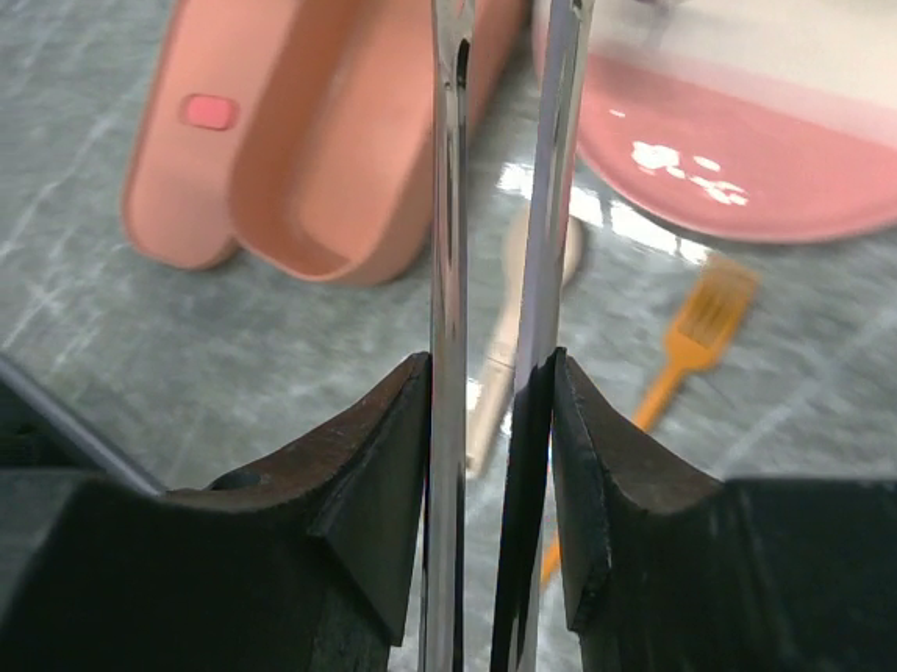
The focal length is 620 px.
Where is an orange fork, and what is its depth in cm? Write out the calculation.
Location: (699, 335)
Opposite edges: (666, 333), (716, 361)
Size in pixels = √((716 − 666)² + (361 − 333)²) = 57 px
Actual size ≈ 2.3 cm
Distance = focal length × actual size / size in pixels = 620 × 2.3 / 57 = 25.0 cm
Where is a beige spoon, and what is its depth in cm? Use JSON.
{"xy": [488, 413], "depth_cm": 28.4}
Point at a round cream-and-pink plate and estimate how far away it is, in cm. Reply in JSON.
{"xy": [775, 100], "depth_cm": 25.0}
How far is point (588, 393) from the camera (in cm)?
11.7
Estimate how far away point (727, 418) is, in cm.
25.1
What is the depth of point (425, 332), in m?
0.307
